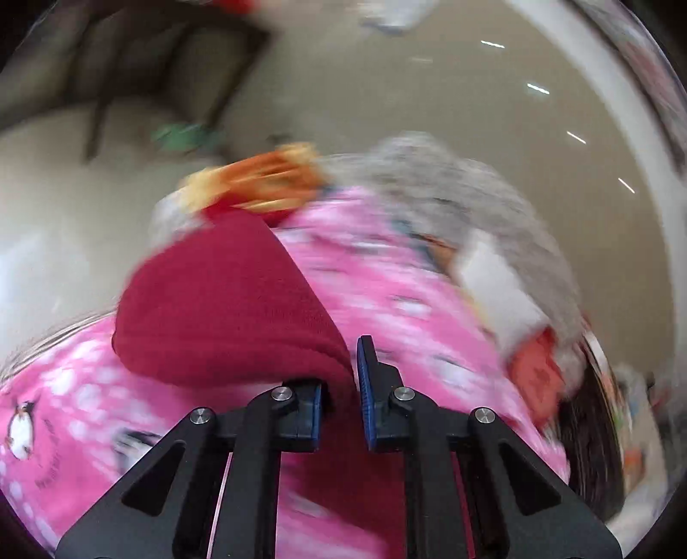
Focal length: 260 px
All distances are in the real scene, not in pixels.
Prompt: Distance between the point at (516, 174) and the point at (220, 202) please
Answer in a sentence.
Response: In the real scene, the point at (516, 174) and the point at (220, 202) are separated by 1096 mm, point to point.

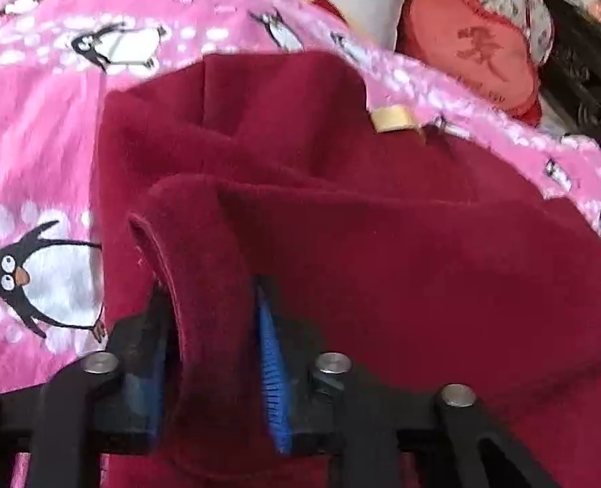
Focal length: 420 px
Prompt: Distance between the point at (432, 338) and the point at (454, 2) please
Answer in a sentence.
Response: In the real scene, the point at (432, 338) and the point at (454, 2) are separated by 835 mm, point to point.

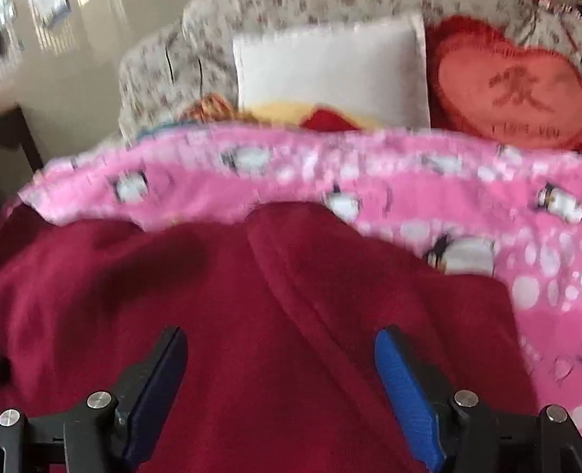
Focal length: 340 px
Prompt: Distance between the point at (429, 146) and the point at (56, 429) please
Answer in a sentence.
Response: In the real scene, the point at (429, 146) and the point at (56, 429) are separated by 383 mm, point to point.

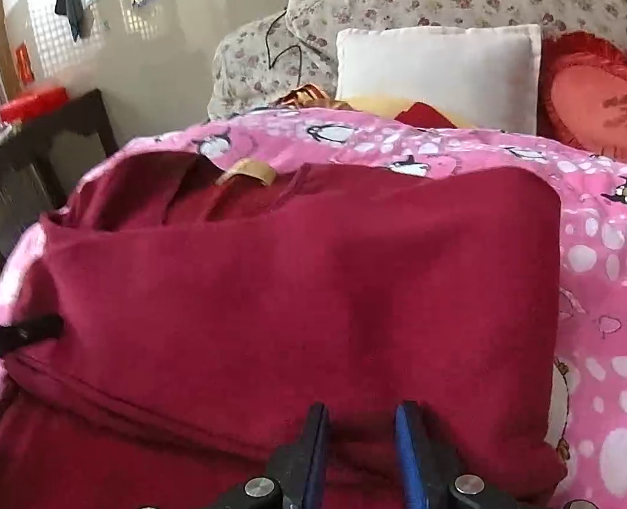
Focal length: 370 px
Prompt: Distance between the point at (183, 283) and the point at (147, 124) please
Answer in a sentence.
Response: In the real scene, the point at (183, 283) and the point at (147, 124) are separated by 1625 mm, point to point.

